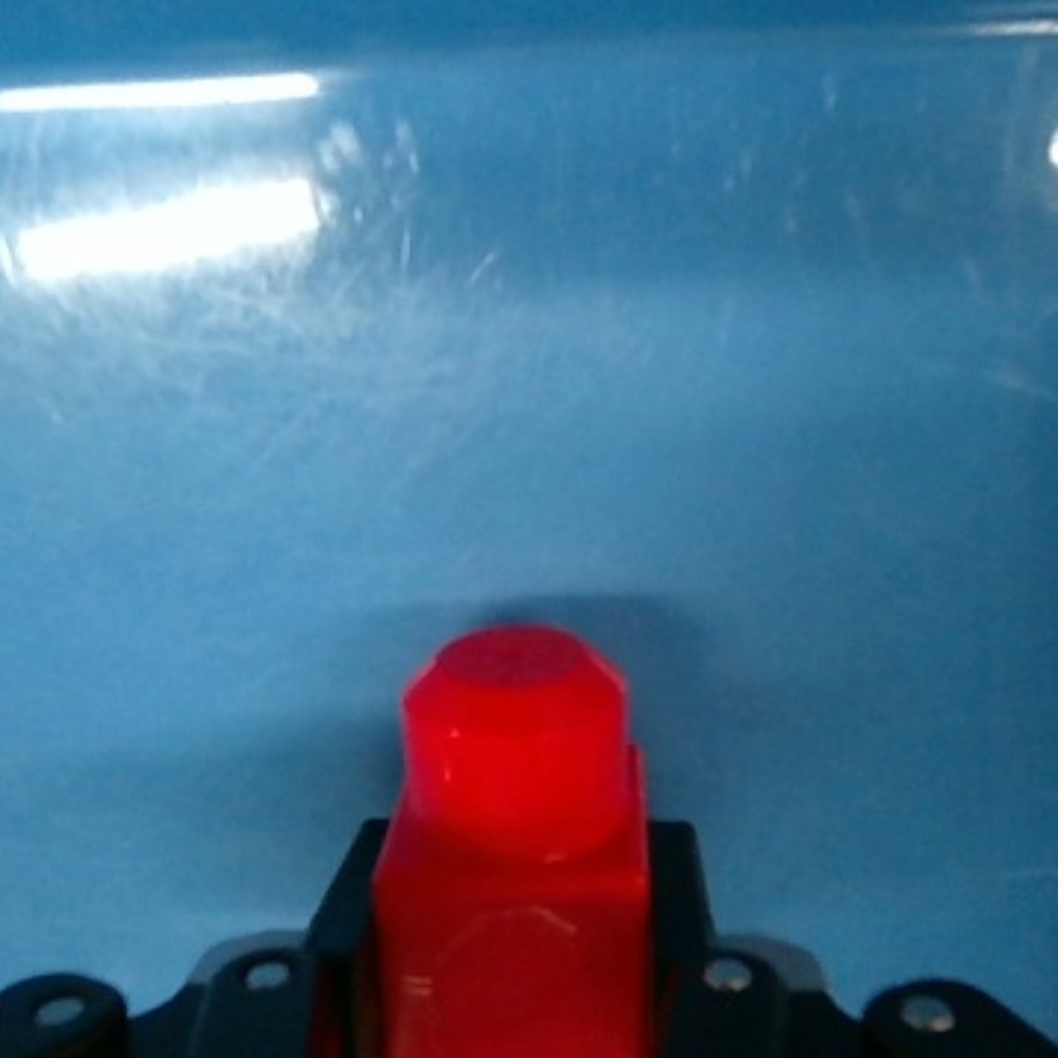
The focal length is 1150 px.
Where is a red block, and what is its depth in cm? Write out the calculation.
Pixel: (511, 870)
Edge pixels: (375, 882), (649, 882)
Size in pixels = 649 - 375 = 274 px
Physical size: about 3.1 cm
Depth = focal length * physical size / size in pixels = 1150 * 3.1 / 274 = 13.0 cm
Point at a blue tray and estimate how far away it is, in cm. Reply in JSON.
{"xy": [885, 254], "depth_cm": 14.3}
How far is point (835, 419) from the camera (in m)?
0.149
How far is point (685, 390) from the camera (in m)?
0.148
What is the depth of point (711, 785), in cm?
16.4
